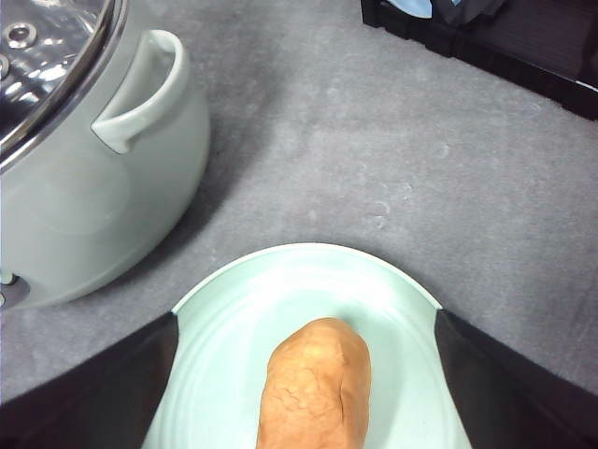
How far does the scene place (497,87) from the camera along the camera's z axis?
1.071 feet

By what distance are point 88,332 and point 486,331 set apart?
26.6 centimetres

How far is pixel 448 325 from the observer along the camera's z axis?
11.6 centimetres

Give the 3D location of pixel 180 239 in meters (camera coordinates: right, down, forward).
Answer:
(-0.096, 0.013, 0.323)

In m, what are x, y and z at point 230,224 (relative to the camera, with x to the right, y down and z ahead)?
(-0.058, 0.000, 0.320)

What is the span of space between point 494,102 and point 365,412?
243 mm

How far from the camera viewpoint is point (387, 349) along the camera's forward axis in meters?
0.25

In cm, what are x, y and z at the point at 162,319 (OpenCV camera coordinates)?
(-4.0, 2.7, 11.8)

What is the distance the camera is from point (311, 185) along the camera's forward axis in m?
0.32

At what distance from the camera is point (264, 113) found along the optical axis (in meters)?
0.36

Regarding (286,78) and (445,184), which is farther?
(286,78)

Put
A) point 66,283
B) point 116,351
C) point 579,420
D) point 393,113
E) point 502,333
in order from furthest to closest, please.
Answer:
point 393,113
point 66,283
point 502,333
point 116,351
point 579,420

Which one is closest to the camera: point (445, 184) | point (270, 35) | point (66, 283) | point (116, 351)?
point (116, 351)

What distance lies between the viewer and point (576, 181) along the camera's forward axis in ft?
0.91

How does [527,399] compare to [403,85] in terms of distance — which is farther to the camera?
[403,85]

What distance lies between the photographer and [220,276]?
271 millimetres

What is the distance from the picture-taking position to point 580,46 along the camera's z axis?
1.050 feet

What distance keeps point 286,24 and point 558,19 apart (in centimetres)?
23.5

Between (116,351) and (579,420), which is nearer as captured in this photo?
(579,420)

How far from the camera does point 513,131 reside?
12.04 inches

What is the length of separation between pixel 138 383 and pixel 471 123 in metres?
0.29

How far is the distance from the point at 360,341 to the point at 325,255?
6.2 cm

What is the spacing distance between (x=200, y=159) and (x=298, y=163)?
0.08 metres
